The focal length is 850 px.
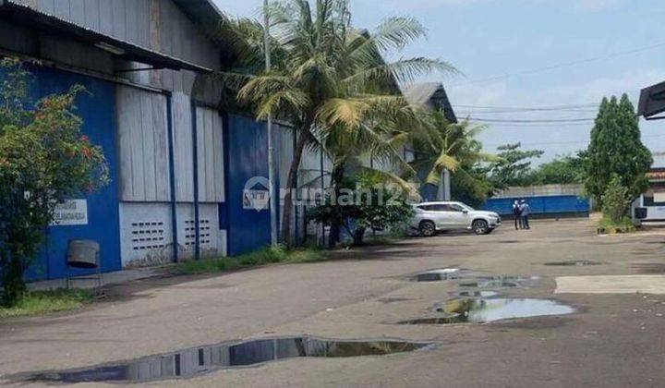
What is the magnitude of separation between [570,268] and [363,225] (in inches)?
488

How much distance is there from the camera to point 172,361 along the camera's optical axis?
29.4ft

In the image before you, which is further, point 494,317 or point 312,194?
point 312,194

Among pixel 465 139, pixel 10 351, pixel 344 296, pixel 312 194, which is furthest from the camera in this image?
pixel 465 139

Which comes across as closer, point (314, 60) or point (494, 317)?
point (494, 317)

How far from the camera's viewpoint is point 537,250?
82.0 ft

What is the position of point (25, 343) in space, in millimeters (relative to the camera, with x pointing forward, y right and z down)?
(10570, -3832, 1861)

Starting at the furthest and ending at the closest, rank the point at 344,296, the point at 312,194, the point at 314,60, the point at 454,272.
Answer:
the point at 312,194 > the point at 314,60 > the point at 454,272 > the point at 344,296

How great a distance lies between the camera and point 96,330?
452 inches

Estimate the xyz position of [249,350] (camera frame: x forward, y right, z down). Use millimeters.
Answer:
(9461, -923, 1749)

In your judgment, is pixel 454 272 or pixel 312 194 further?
pixel 312 194

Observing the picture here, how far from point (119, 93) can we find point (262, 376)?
14592mm

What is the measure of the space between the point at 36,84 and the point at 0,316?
6.54 metres

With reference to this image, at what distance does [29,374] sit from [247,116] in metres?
19.8

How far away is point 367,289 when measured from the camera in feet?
51.2

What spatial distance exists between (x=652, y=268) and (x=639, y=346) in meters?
9.62

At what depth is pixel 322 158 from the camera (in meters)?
33.9

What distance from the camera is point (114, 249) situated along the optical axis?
20719 mm

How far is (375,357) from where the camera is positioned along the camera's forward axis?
28.5ft

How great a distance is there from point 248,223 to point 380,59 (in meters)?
6.79

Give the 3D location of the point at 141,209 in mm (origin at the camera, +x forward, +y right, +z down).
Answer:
(21969, -4946, 395)

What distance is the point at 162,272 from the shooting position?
2100 cm

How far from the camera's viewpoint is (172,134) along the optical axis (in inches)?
915
